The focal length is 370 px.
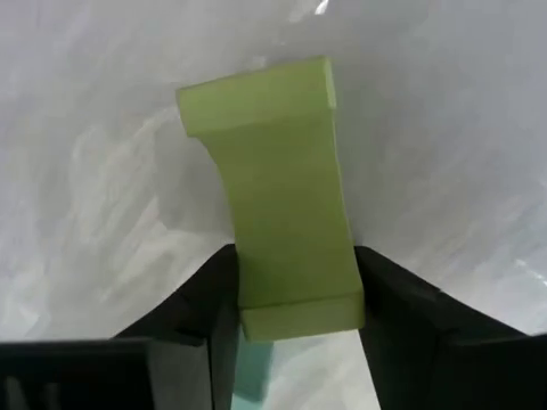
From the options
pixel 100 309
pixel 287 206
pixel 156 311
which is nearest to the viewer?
pixel 156 311

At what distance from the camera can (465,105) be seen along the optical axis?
0.315 feet

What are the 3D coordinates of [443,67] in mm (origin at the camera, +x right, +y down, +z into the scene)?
(43, -35, 94)

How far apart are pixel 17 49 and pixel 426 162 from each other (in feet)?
0.381

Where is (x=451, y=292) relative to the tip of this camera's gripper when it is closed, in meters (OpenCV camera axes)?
(0.045, 0.009, 0.004)

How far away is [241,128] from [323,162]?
21mm

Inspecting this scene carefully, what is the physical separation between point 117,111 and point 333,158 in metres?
0.061

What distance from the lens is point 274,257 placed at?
90 millimetres

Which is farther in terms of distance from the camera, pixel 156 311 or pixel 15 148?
pixel 15 148

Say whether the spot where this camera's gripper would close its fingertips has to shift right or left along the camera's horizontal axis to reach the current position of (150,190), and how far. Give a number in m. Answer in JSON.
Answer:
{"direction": "left", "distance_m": 0.046}

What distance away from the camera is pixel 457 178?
0.335ft

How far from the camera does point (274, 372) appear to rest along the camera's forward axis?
0.415ft

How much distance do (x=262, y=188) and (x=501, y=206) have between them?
0.068 metres

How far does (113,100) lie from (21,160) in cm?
3.6

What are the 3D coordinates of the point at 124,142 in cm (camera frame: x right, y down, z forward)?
(-4.3, -1.8, 10.6)

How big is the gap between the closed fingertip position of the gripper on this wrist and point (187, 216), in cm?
3.8

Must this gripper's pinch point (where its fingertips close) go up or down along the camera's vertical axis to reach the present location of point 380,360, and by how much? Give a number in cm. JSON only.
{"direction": "down", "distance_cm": 1.8}

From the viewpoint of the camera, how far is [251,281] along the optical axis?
0.089 metres

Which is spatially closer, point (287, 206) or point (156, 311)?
point (156, 311)

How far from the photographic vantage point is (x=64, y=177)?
110mm

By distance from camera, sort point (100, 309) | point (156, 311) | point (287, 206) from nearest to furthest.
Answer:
point (156, 311), point (287, 206), point (100, 309)

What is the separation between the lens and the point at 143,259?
11.6cm

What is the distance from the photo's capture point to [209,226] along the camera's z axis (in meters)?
0.111

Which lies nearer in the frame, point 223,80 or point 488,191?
point 223,80

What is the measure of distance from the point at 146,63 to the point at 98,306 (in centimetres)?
8.0

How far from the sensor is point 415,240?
0.109 metres

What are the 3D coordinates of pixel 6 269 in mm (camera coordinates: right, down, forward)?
(-89, 21, 122)
